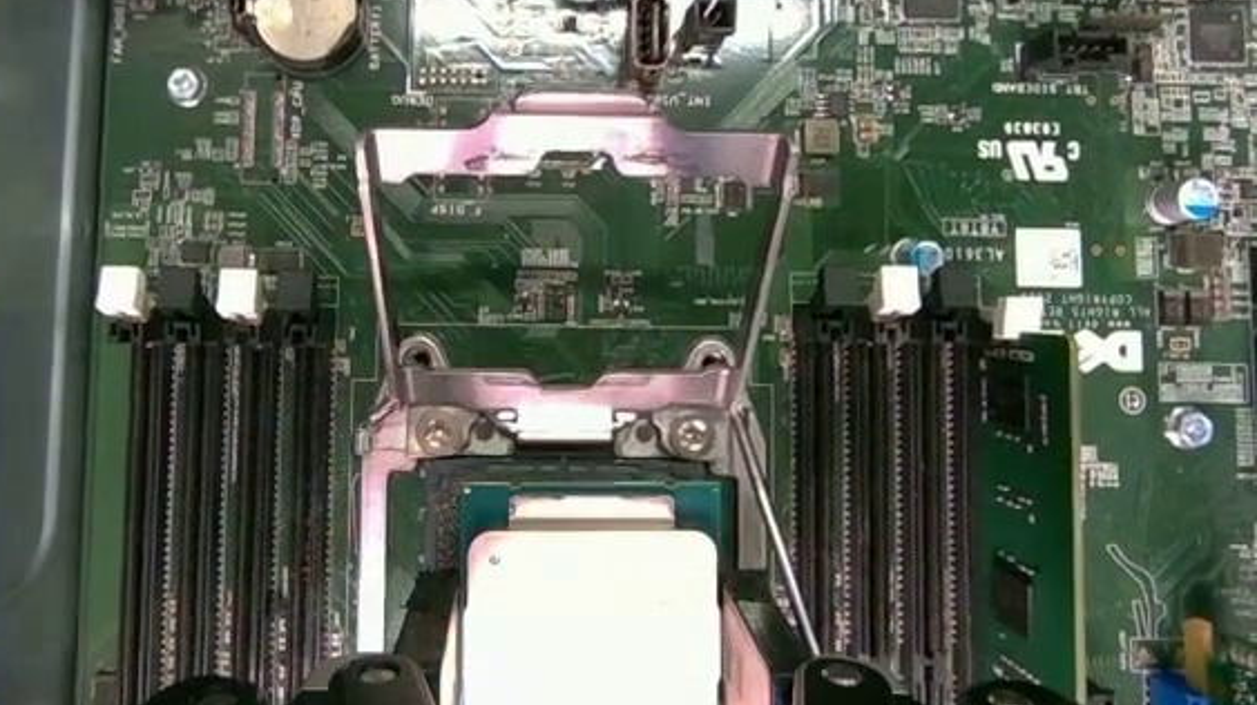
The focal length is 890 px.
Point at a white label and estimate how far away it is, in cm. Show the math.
Location: (1046, 250)
Edge pixels: (1014, 258), (1081, 258)
Size in pixels = 1081 - 1014 = 67 px
Physical size ~ 1.3 cm
Depth = focal length * physical size / size in pixels = 890 * 1.3 / 67 = 17.3 cm
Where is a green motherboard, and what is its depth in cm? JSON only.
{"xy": [996, 90], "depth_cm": 17.5}
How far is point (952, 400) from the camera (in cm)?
16.5
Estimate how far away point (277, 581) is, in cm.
16.5
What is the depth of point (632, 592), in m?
0.141
